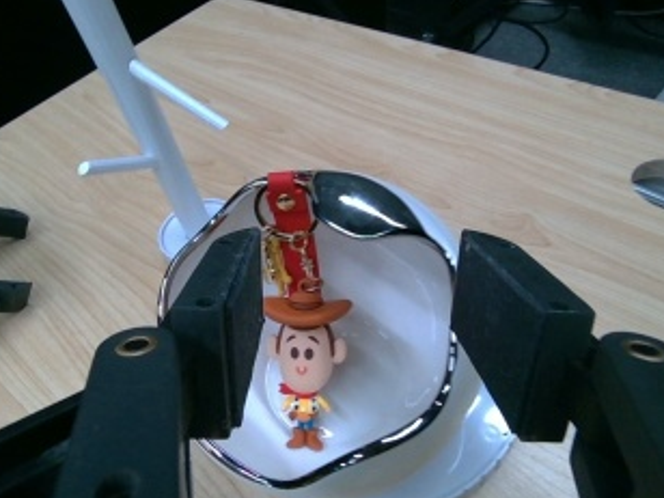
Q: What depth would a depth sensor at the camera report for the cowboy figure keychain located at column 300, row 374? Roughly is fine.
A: Approximately 201 millimetres.
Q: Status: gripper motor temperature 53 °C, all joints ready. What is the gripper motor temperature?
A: 53 °C
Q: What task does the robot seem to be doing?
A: Picking up or placing a keychain
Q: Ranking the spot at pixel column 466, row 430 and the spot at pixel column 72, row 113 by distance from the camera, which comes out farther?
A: The spot at pixel column 72, row 113 is more distant.
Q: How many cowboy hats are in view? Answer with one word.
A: One
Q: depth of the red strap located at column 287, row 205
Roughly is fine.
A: Maybe 208 millimetres.
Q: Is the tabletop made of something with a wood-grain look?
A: Yes, the tabletop has a light wood-grain look.
